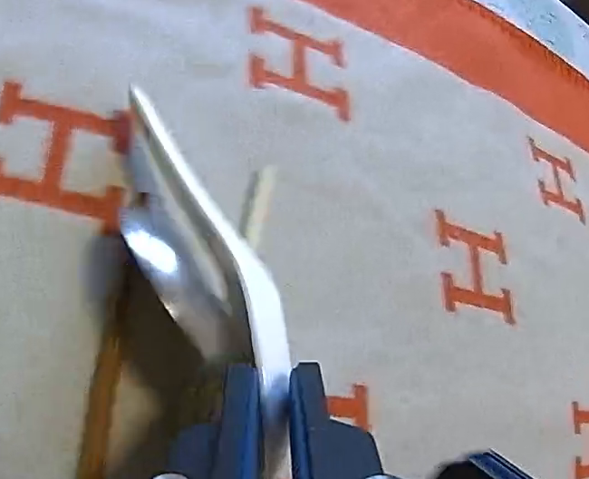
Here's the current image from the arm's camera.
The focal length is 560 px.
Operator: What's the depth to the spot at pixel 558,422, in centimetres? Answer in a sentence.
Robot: In camera coordinates, the spot at pixel 558,422 has a depth of 23.8 centimetres.
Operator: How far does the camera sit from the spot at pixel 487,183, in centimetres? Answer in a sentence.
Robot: From where the picture was taken, the spot at pixel 487,183 is about 26.4 centimetres away.
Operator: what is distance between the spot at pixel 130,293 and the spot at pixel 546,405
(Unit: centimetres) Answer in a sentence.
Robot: As the crow flies, the spot at pixel 130,293 to the spot at pixel 546,405 is 19.5 centimetres.
